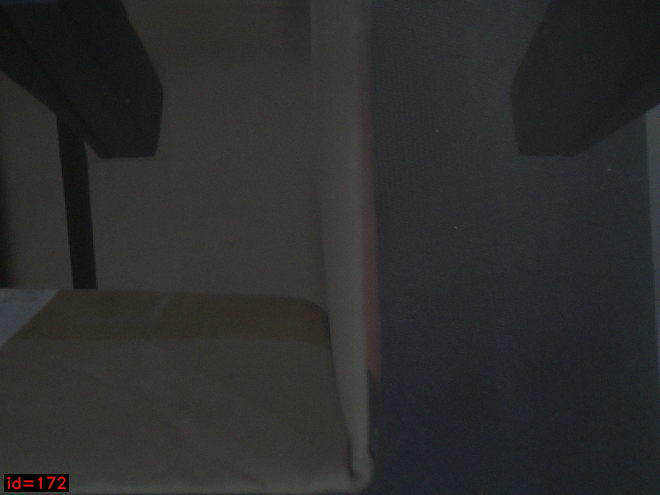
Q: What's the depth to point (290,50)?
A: 9.7 in
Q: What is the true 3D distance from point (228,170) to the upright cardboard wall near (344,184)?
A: 7.0 in
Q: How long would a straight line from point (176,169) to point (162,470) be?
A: 7.0 in
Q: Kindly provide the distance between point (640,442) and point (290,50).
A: 10.7 in
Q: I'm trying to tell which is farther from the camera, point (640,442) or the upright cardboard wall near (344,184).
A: Point (640,442)
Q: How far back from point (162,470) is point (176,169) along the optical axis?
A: 5.7 in
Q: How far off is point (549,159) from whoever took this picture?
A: 10.4 in
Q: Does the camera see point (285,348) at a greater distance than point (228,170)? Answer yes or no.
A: No
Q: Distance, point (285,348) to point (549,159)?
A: 7.0 in
